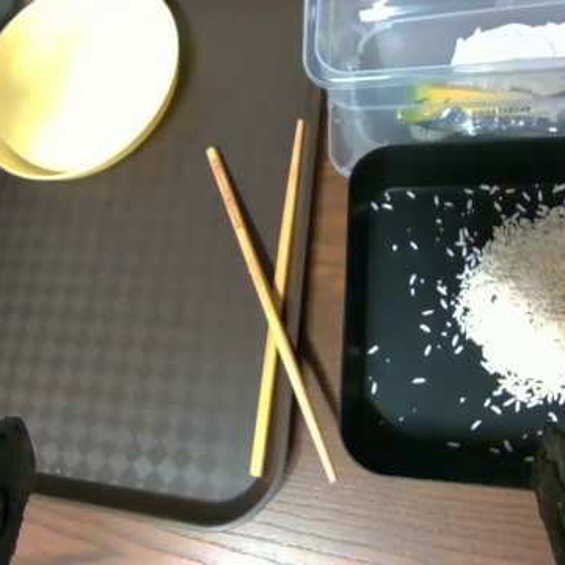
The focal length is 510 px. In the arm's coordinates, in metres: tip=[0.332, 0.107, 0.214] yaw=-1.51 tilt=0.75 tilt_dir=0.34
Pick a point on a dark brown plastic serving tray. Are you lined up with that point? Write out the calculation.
Dark brown plastic serving tray: at (408, 421)
Spot straight below the gripper: (369, 444)
Error right in the image ≈ 0.023 m
Error up in the image ≈ 0.013 m
Image right, in the arm's axes = (cos(yaw), sin(yaw)) = (cos(-1.51), sin(-1.51)) = (0.061, -0.998)
Image up, in the arm's axes = (-sin(yaw), cos(yaw)) = (0.998, 0.061)
Move = error right * image right + error up * image up = 0.023 * (0.061, -0.998) + 0.013 * (0.998, 0.061) = (0.014, -0.022) m
Target = tip + move = (0.332, 0.107) + (0.014, -0.022) = (0.346, 0.085) m
Distance to move = sqrt(0.014^2 + (-0.022)^2) = 0.026 m
Lined up (within 0.02 m)? 0.026 >= 0.02, so no
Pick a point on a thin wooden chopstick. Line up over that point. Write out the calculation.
Thin wooden chopstick: at (261, 284)
Spot straight below the gripper: (369, 444)
Error right in the image ≈ -0.065 m
Error up in the image ≈ 0.098 m
Image right, in the arm's axes = (cos(yaw), sin(yaw)) = (cos(-1.51), sin(-1.51)) = (0.061, -0.998)
Image up, in the arm's axes = (-sin(yaw), cos(yaw)) = (0.998, 0.061)
Move = error right * image right + error up * image up = -0.065 * (0.061, -0.998) + 0.098 * (0.998, 0.061) = (0.094, 0.071) m
Target = tip + move = (0.332, 0.107) + (0.094, 0.071) = (0.426, 0.178) m
Distance to move = sqrt(0.094^2 + 0.071^2) = 0.118 m
Lined up before moving (within 0.02 m)? 0.118 >= 0.02, so no
